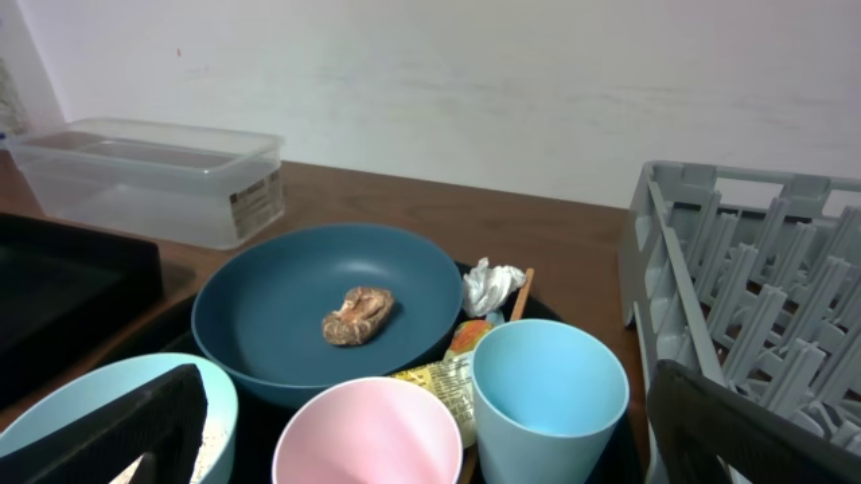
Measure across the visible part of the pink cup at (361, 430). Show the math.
True size ≈ 7.8 cm
Edges: (284, 430), (458, 430)
Size in pixels = 458 − 284 = 174 px
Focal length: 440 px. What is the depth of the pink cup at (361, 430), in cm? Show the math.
Distance = focal length × true size / size in pixels = 440 × 7.8 / 174 = 19.7 cm
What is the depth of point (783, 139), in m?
0.483
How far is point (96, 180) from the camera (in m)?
0.477
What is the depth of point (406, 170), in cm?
67.2
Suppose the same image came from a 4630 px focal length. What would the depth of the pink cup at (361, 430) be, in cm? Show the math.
Distance = focal length × true size / size in pixels = 4630 × 7.8 / 174 = 207.6 cm
